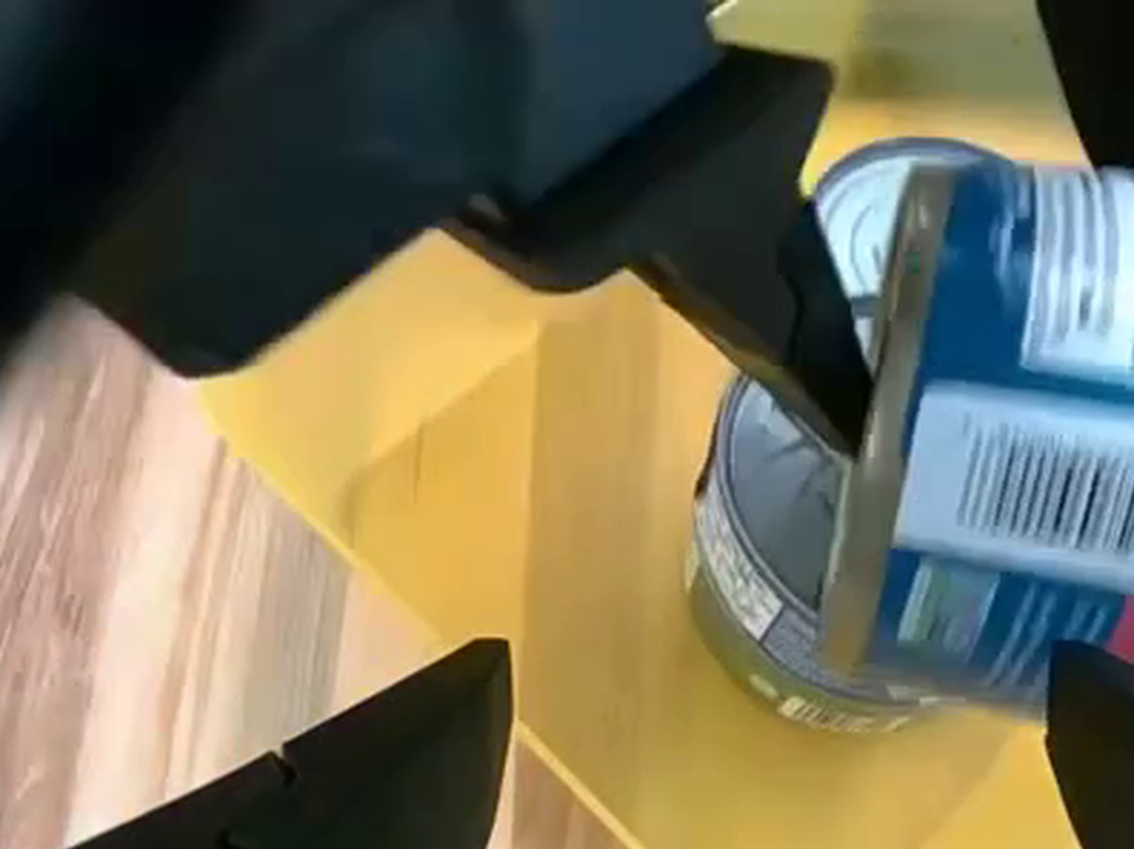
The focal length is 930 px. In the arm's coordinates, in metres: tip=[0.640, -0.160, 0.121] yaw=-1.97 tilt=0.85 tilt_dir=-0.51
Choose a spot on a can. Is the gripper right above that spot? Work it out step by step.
Can: pixel (1055, 484)
Going straight down, the gripper lands at: (672, 840)
Gap right in the image ≈ 0.028 m
Gap up in the image ≈ 0.018 m
Image right, in the arm's axes = (cos(yaw), sin(yaw)) = (cos(-1.97), sin(-1.97)) = (-0.389, -0.921)
Image up, in the arm's axes = (-sin(yaw), cos(yaw)) = (0.921, -0.389)
Move = gap right * image right + gap up * image up = 0.028 * (-0.389, -0.921) + 0.018 * (0.921, -0.389) = (0.006, -0.033) m
New position = tip + move = (0.640, -0.160) + (0.006, -0.033) = (0.646, -0.193) m
Distance to move = sqrt(0.006^2 + (-0.033)^2) = 0.034 m
Lined up (within 0.02 m)? 0.034 >= 0.02, so no
